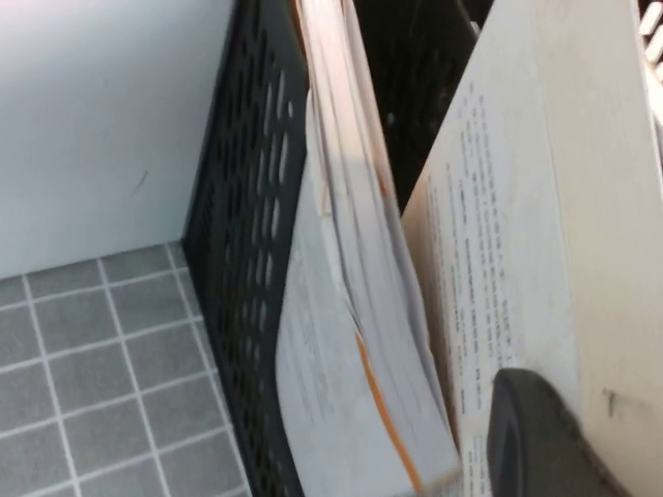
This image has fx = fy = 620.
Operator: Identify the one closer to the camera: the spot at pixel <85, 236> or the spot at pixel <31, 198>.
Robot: the spot at pixel <31, 198>
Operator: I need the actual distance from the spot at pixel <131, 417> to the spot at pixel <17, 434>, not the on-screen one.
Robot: 7.2 cm
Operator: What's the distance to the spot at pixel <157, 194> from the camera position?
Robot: 43.2 cm
